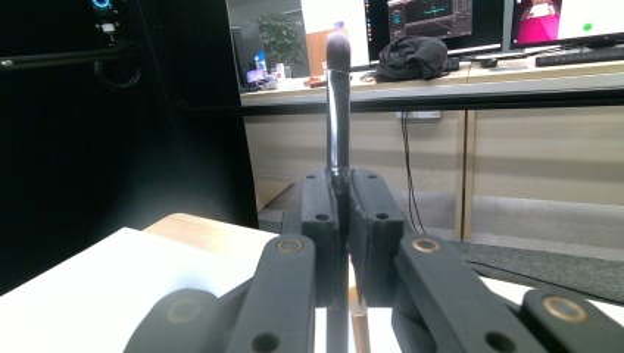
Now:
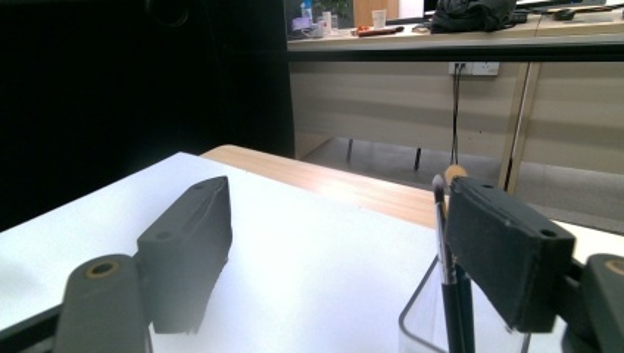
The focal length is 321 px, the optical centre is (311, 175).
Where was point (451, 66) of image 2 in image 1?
[398, 112]
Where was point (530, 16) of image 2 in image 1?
[461, 64]
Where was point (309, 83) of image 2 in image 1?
[267, 132]
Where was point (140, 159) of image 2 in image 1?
[90, 224]
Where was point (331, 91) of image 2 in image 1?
[289, 139]
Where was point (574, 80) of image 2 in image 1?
[506, 119]
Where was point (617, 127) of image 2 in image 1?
[548, 159]
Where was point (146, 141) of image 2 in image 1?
[96, 205]
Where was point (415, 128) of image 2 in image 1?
[372, 170]
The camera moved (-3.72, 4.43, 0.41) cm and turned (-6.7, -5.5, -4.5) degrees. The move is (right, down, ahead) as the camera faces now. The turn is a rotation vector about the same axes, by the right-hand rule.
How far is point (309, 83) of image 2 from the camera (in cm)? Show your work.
Match in image 1: (267, 132)
Lens distortion: small
With the camera's turn undone = (267, 132) rotated by (6.7, 5.5, 4.5) degrees = (302, 91)
Shift in y = 91 − 83 = 8 px, too small to triangulate
Estimated depth ≈ 168.9 cm
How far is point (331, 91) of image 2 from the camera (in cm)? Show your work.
Match in image 1: (289, 139)
Lens distortion: small
With the camera's turn undone = (289, 139) rotated by (6.7, 5.5, 4.5) degrees = (324, 100)
Shift in y = 100 − 91 = 9 px, too small to triangulate
Estimated depth ≈ 163.9 cm
